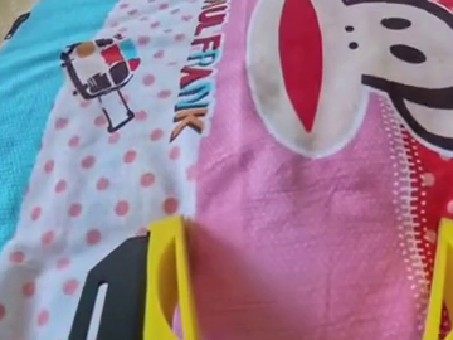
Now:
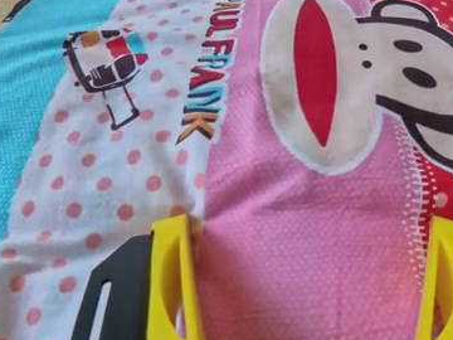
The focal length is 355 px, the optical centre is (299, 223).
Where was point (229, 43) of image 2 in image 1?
[217, 38]
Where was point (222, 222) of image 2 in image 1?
[213, 214]
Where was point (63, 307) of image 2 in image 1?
[67, 308]
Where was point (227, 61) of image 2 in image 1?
[215, 56]
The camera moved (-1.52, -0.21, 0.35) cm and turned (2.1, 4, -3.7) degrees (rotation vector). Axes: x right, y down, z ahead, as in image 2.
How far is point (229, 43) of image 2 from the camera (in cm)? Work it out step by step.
Match in image 1: (217, 38)
Lens distortion: too large to triangulate
Estimated depth: about 20.1 cm
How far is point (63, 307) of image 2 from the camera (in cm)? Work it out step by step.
Match in image 1: (67, 308)
Lens distortion: too large to triangulate
Estimated depth: about 13.1 cm
